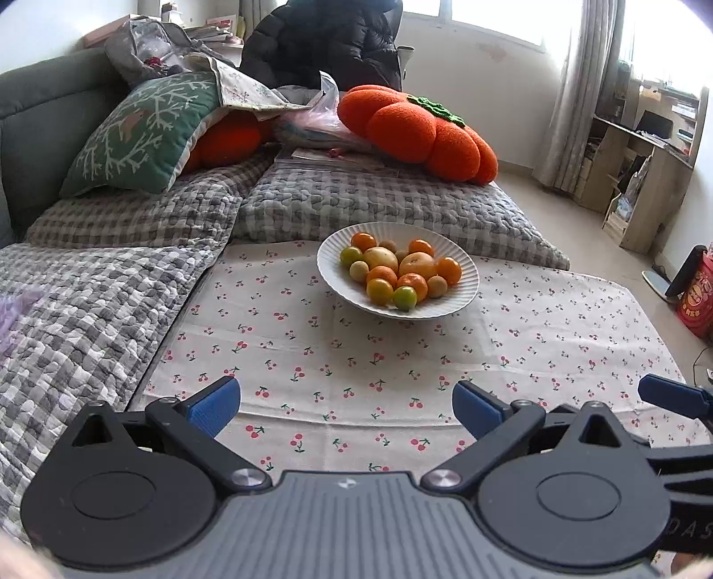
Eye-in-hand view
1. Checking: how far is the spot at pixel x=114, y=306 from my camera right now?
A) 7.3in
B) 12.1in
B)
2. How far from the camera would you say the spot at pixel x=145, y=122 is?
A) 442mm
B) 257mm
A)
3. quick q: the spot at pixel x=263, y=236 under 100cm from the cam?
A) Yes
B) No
A)
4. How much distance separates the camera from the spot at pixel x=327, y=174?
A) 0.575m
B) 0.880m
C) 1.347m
A)
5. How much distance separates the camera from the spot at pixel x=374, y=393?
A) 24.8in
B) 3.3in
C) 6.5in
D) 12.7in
D)
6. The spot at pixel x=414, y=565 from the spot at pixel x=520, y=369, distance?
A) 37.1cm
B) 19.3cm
A)
